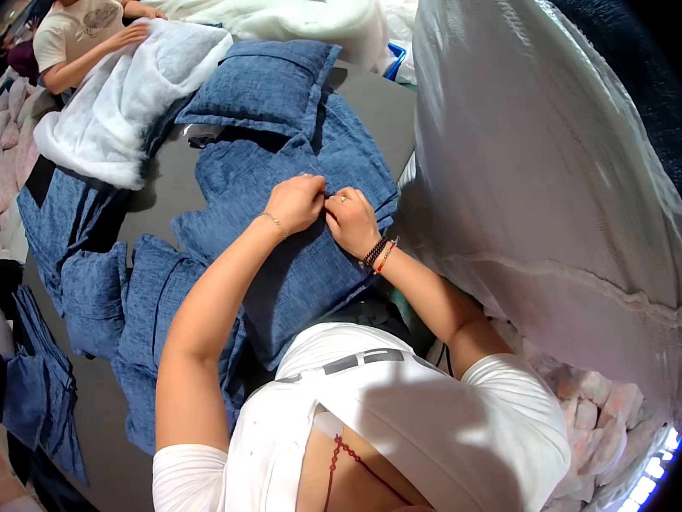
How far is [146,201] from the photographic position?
52.9 cm

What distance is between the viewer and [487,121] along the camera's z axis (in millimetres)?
222

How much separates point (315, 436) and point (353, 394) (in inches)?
2.06

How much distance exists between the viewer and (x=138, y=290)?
40.2 cm

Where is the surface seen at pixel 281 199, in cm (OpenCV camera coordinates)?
(-8.4, -8.2, 36.6)

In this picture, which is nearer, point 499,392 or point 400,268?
point 499,392

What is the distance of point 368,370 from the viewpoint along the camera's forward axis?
8.93 inches

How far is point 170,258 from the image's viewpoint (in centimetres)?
44.7

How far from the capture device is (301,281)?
0.42 meters

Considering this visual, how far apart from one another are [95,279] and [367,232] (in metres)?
0.59

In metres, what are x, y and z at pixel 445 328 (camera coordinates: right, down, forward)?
(0.161, 0.109, 0.369)

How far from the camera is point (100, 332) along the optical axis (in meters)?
0.40

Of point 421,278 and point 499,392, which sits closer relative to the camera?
point 499,392

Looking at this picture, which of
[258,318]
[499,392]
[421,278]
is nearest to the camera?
[499,392]

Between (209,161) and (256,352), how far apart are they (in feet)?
1.47

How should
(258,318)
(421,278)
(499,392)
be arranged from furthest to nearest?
(258,318) > (421,278) > (499,392)

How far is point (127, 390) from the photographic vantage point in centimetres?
36.2

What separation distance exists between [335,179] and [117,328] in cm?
61.7

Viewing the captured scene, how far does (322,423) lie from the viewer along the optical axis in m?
0.20

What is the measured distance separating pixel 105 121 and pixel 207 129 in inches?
12.23

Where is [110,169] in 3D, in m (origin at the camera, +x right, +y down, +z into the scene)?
(-0.550, -0.221, 0.426)

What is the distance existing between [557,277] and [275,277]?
0.38 m
